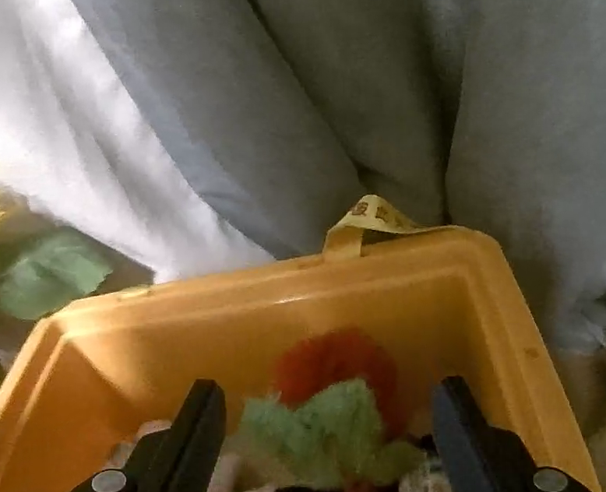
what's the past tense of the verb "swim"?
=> the past tense of "swim" is "swam".
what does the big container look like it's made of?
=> it looks like it's made of smooth, hard plastic.
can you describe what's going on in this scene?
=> two dark gripper fingers are reaching over an orange bin with fuzzy red and green things inside. a yellow strip with dark markings is draped over the bin's rim, and grey and white fabric hangs behind it. something green and crinkled-looking sits off to the left.
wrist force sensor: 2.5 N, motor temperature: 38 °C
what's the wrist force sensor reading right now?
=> 2.5 N
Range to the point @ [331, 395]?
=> I'd say 203 millimeters.
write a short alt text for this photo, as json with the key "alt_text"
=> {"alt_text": "gripper fingers over an orange bin holding fuzzy red and green items, with grey and white fabric behind"}
